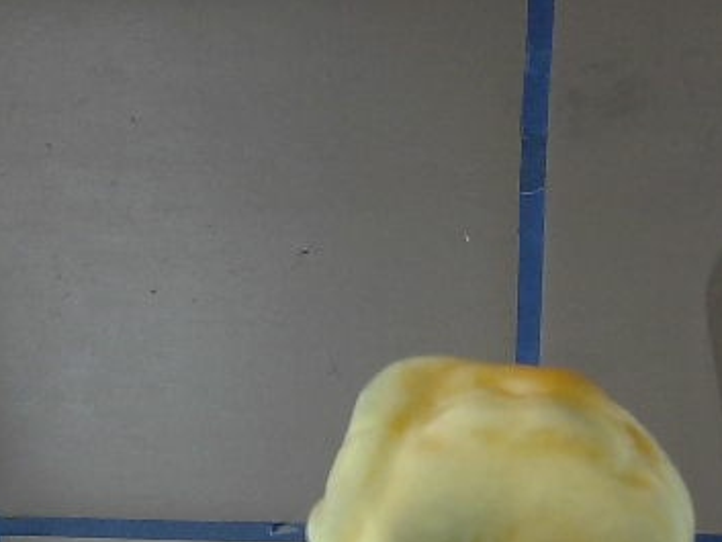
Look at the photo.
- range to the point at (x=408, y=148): 15.1 in
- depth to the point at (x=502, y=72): 14.7 in
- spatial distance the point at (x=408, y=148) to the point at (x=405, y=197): 0.8 in
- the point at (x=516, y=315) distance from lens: 15.5 in
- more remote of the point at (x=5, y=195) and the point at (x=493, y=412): the point at (x=5, y=195)
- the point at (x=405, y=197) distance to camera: 15.3 in
